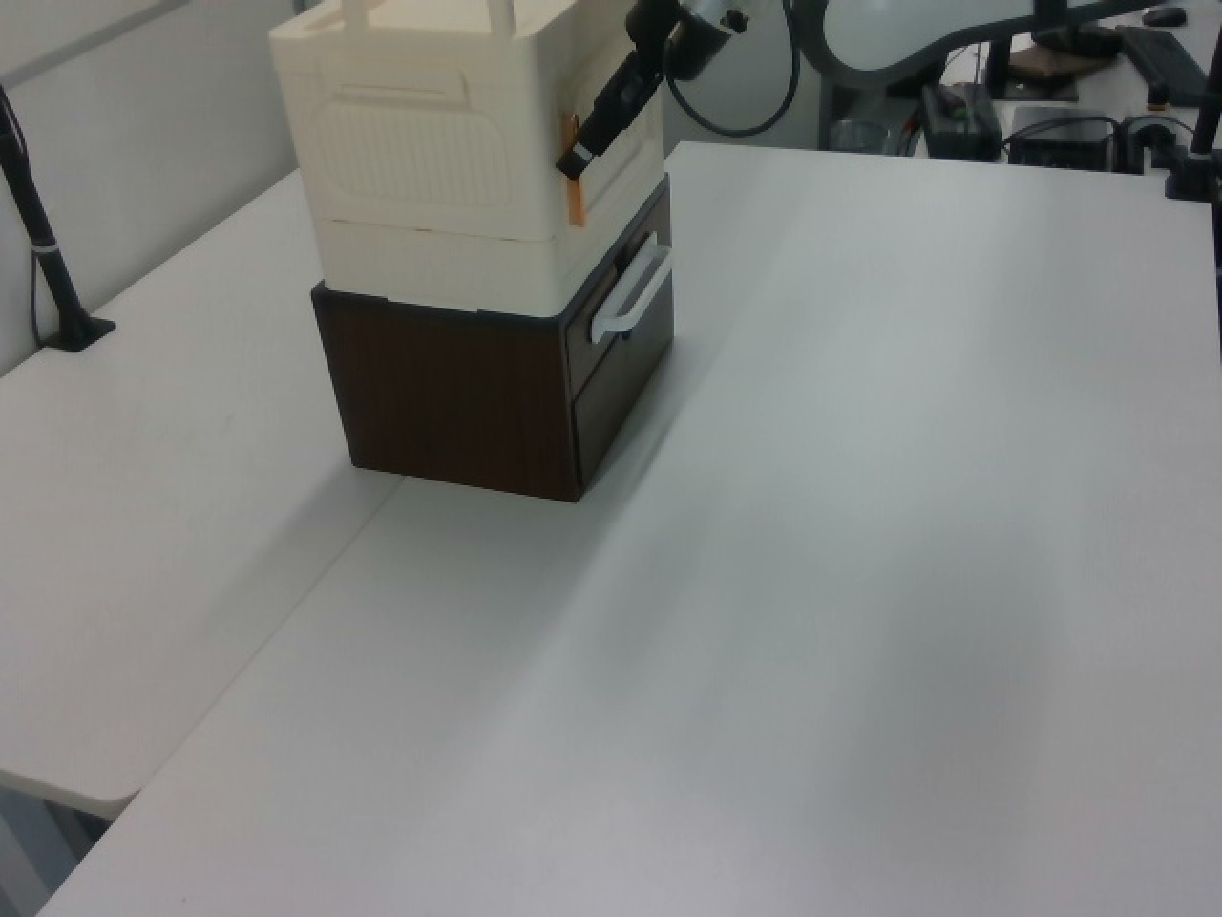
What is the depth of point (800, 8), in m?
0.794
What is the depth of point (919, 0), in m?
0.758
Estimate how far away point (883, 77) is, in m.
0.800
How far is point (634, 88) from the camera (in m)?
0.917
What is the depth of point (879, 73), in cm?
79.4
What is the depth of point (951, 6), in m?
0.761
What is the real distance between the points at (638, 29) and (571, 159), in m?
0.119
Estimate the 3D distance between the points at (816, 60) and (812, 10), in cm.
3.6
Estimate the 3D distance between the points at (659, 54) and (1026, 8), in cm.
27.5
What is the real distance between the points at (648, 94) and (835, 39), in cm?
20.6
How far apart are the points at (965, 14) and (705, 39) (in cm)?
20.9
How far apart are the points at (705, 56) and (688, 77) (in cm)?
2.2
